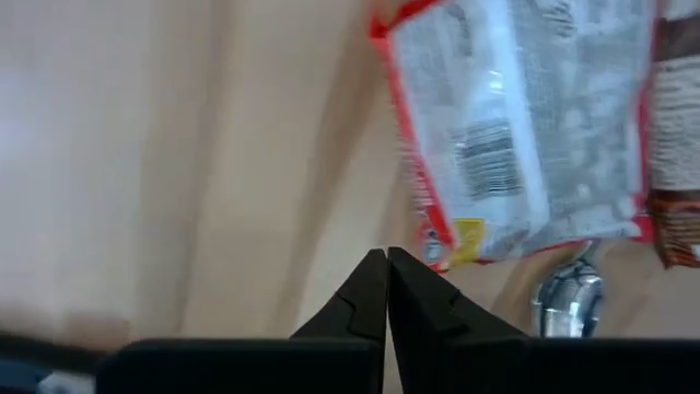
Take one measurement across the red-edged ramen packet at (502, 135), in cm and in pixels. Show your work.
Real size ≈ 9.6 cm
Endpoints: (400, 135), (638, 135)
Size in pixels = 638 - 400 = 238 px
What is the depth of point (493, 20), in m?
0.12
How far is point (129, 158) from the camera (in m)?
0.19
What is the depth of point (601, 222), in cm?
15.4
